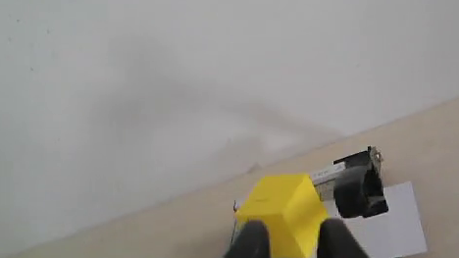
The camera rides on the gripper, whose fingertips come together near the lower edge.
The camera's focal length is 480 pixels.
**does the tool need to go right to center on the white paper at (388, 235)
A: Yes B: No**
A

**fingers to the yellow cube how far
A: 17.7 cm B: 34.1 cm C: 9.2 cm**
B

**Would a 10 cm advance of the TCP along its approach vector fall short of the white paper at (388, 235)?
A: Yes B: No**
A

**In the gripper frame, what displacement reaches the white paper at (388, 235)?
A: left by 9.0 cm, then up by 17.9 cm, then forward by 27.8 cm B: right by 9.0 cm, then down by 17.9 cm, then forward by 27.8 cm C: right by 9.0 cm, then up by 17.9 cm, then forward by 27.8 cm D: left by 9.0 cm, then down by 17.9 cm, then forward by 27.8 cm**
B

